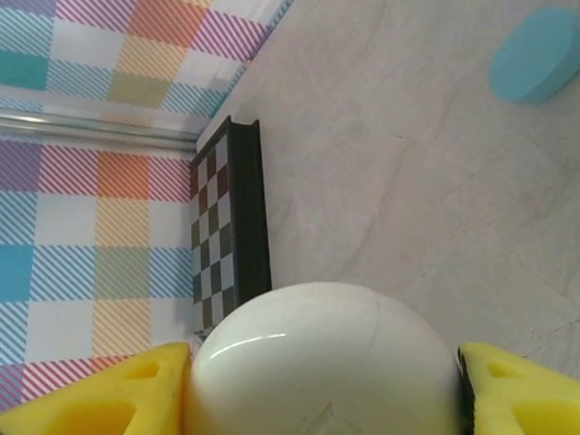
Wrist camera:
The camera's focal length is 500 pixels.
Prompt: Report the depth value at the surface at (x=340, y=116). Answer in centimetres. Reply in plain English.
Response: Looks like 49.2 cm.

Prompt: The surface at (x=317, y=65) and the surface at (x=220, y=202): how much farther off is the second one (centimetres)? Reply in plain English.
Response: 12.6 cm, approximately.

Prompt: So how far is the surface at (x=80, y=187) from the surface at (x=576, y=64) (centimetres)? Reply in plain English.
Response: About 78.7 cm.

Prompt: Check which of the surface at (x=547, y=115) and the surface at (x=80, y=187) is farther from the camera. Reply in plain English.
Response: It would be the surface at (x=80, y=187).

Prompt: Distance of the surface at (x=102, y=318) from camera < 200 cm?
Response: yes

